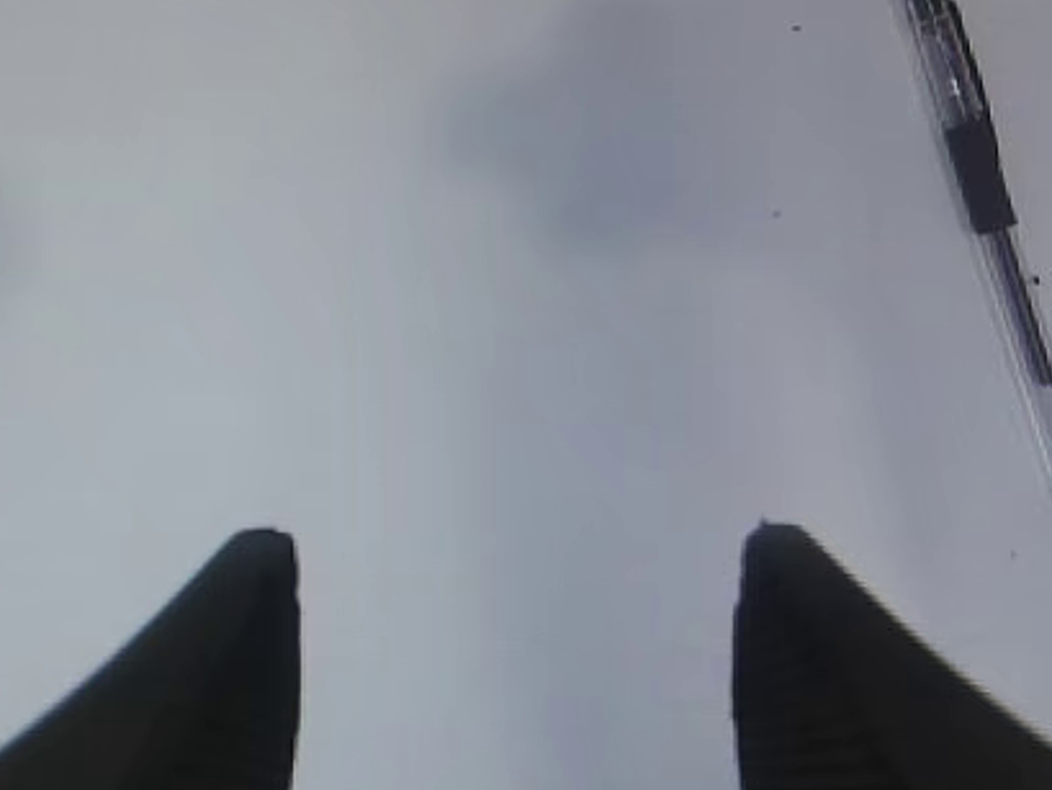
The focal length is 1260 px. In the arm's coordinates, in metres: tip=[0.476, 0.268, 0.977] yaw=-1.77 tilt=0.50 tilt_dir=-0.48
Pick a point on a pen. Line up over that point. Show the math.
Pen: pixel (940, 32)
Where the gripper would land: (387, 495)
Error right in the image ≈ 0.146 m
Error up in the image ≈ 0.124 m
Image right, in the arm's axes = (cos(yaw), sin(yaw)) = (cos(-1.77), sin(-1.77)) = (-0.198, -0.980)
Image up, in the arm's axes = (-sin(yaw), cos(yaw)) = (0.980, -0.198)
Move = error right × image right + error up × image up = 0.146 × (-0.198, -0.980) + 0.124 × (0.980, -0.198) = (0.093, -0.168) m
Target = tip + move = (0.476, 0.268) + (0.093, -0.168) = (0.569, 0.100) m
Distance to move = √(0.093² + (-0.168)²) = 0.192 m
Lined up already (within 0.02 m)? 0.192 ≥ 0.02, so no
